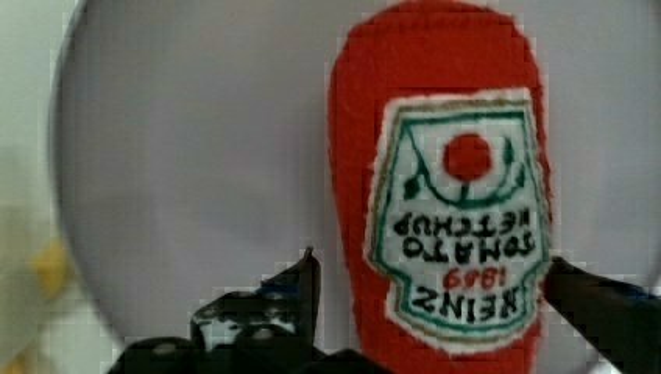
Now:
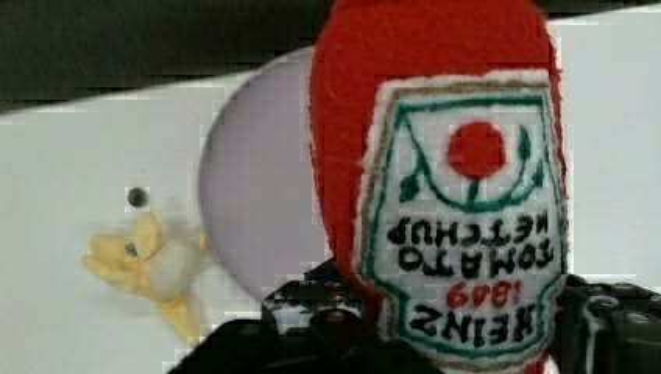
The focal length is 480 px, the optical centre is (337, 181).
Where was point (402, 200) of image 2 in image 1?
moved
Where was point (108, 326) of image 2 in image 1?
out of view
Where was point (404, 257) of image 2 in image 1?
moved
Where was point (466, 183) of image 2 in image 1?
moved
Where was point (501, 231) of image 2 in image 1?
moved
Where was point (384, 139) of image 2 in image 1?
moved
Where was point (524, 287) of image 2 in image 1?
moved
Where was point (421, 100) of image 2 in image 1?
moved
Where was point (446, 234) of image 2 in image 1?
moved
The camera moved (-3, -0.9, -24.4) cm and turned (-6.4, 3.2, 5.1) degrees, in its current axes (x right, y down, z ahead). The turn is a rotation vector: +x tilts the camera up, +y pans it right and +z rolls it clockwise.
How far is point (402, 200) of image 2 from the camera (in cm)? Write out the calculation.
In image 1: it moved, so can't triangulate
Depth by eye ≈ 12.1 cm
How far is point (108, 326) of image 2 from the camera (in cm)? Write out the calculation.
In image 1: out of view, so can't triangulate
Depth by eye ≈ 43.9 cm
